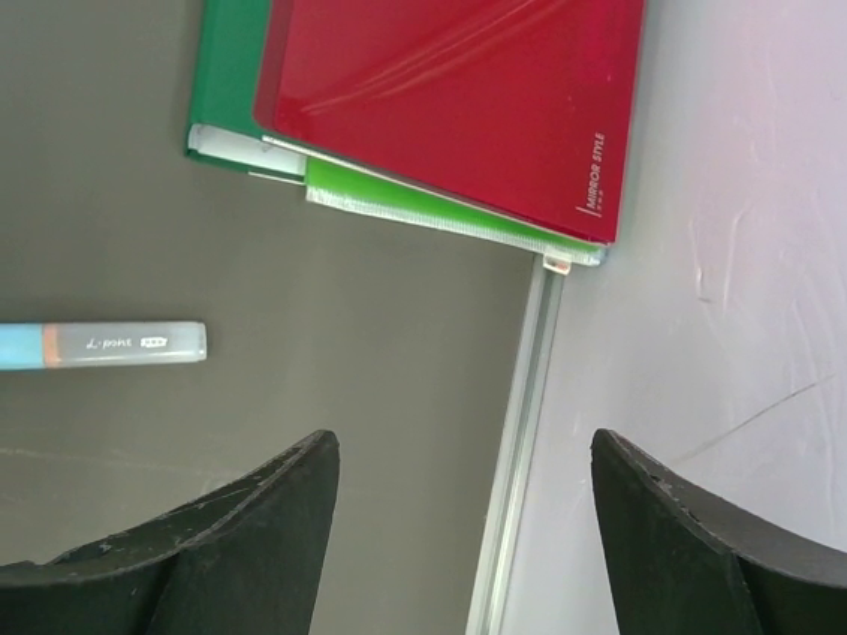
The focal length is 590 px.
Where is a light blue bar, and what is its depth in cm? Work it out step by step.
Pixel: (21, 340)
Edge pixels: (22, 324), (22, 369)
Size in pixels = 369 − 324 = 45 px
Actual size ≈ 2.3 cm
Depth = focal length × actual size ÷ size in pixels = 590 × 2.3 ÷ 45 = 30.2 cm
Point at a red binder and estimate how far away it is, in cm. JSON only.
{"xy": [490, 104], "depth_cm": 36.3}
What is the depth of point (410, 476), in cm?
41.3
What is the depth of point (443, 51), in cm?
34.5
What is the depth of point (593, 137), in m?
0.404
